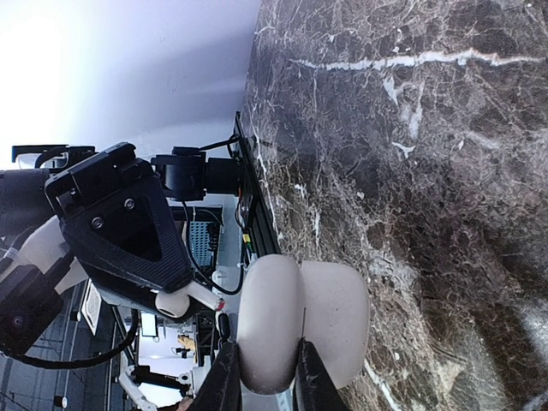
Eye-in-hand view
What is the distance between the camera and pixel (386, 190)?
14.9cm
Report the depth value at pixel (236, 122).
63.7cm
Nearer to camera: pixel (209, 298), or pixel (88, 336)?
pixel (209, 298)
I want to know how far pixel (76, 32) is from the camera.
45.5cm
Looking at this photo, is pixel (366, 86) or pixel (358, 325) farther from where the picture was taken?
pixel (366, 86)
